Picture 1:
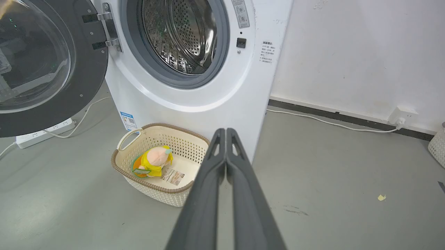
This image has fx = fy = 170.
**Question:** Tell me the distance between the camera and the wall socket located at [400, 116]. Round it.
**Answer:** 32 in

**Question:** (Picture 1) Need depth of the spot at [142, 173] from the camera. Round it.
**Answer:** 23 in

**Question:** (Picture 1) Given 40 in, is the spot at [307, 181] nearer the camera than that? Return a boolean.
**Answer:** true

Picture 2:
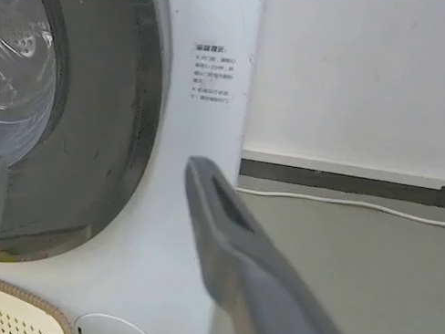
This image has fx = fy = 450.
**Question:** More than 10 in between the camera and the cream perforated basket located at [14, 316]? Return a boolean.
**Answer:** true

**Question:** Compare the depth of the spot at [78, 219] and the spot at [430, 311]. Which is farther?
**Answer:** the spot at [430, 311]

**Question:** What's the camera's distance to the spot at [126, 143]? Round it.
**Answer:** 14 in

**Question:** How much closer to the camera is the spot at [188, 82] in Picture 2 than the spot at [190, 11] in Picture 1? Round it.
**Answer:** 15 in

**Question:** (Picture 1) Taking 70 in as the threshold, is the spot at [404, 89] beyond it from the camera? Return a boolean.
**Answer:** false

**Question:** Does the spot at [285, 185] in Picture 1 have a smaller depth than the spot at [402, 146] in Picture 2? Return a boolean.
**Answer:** true

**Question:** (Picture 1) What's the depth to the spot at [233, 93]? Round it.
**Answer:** 19 in

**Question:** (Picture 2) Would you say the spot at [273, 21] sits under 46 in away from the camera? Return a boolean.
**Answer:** true

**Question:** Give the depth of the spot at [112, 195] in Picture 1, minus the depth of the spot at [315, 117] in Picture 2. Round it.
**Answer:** -14 in

